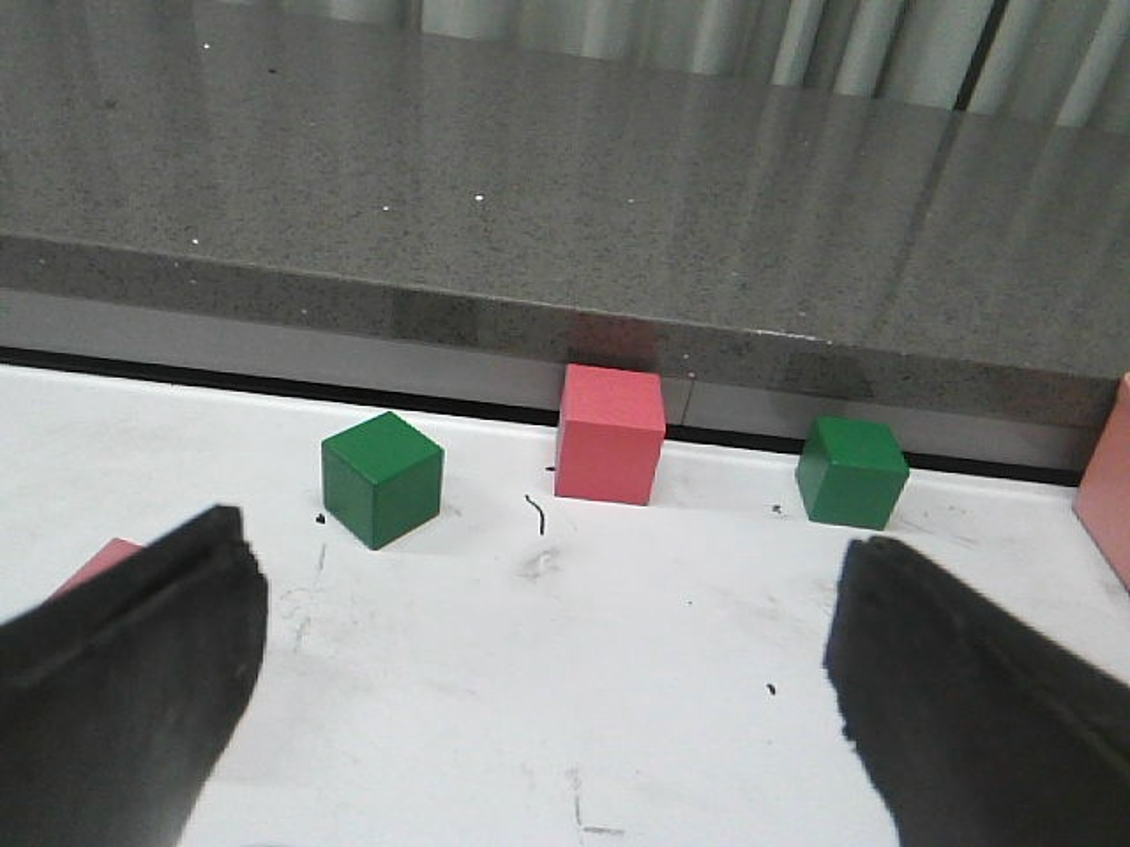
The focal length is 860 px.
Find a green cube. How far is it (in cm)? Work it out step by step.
Pixel: (382, 468)
Opposite edges: (325, 507), (441, 449)
Apparent size = sqrt((441 - 325)^2 + (507 - 449)^2) = 130 px
Real size: about 7.6 cm
Depth = focal length * real size / apparent size = 860 * 7.6 / 130 = 50.3 cm
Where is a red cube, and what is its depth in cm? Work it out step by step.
Pixel: (613, 422)
Opposite edges: (604, 499), (618, 371)
Apparent size = sqrt((618 - 604)^2 + (499 - 371)^2) = 129 px
Real size: about 8.0 cm
Depth = focal length * real size / apparent size = 860 * 8.0 / 129 = 53.3 cm
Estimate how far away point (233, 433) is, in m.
0.545
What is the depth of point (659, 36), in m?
1.098
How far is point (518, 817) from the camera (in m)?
0.366
